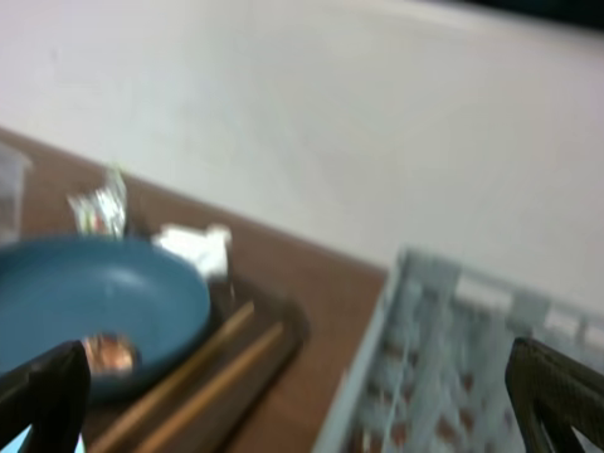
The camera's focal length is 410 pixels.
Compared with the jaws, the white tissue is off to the left.
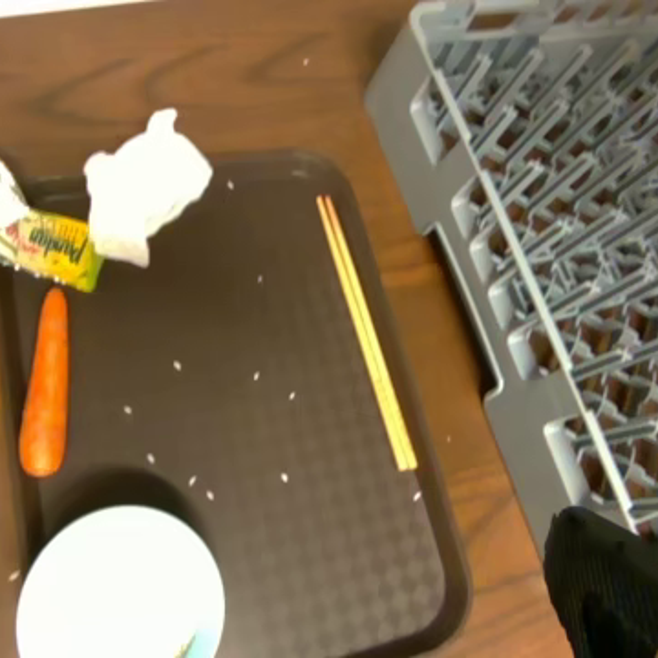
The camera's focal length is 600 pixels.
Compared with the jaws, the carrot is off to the left.
